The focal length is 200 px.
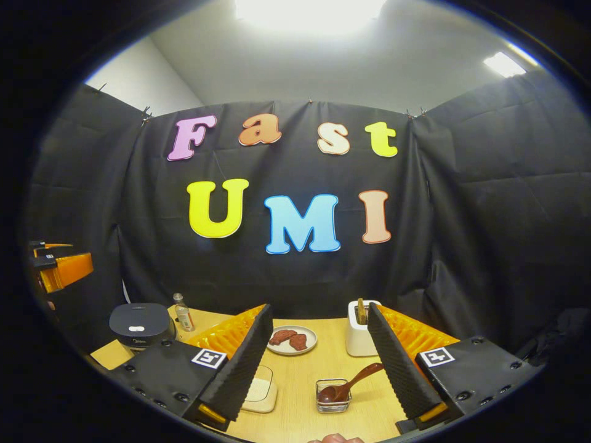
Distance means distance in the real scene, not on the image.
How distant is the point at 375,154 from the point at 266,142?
2.040 ft

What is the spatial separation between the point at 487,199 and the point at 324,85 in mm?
1476

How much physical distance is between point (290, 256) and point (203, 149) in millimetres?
841

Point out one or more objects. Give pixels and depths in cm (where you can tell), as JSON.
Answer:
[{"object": "white chopstick holder", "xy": [360, 337], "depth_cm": 46.6}, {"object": "small glass dish", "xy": [333, 407]}]

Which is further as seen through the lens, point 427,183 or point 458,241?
point 427,183

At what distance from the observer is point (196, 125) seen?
1.012 metres

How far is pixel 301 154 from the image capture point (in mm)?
994

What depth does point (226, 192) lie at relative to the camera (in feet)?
3.133

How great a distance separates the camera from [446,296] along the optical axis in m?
0.694

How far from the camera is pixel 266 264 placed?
36.33 inches

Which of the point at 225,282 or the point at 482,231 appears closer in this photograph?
the point at 482,231

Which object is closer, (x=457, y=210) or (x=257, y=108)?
(x=457, y=210)

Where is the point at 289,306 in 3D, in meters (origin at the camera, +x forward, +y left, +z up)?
(0.901, 0.042, -0.478)

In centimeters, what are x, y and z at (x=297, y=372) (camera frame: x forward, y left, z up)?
(42.1, 1.4, -50.6)

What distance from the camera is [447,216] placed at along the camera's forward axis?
79.9 cm

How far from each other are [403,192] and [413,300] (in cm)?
69.0

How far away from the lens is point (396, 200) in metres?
0.992

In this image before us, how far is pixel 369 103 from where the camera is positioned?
4.096 ft
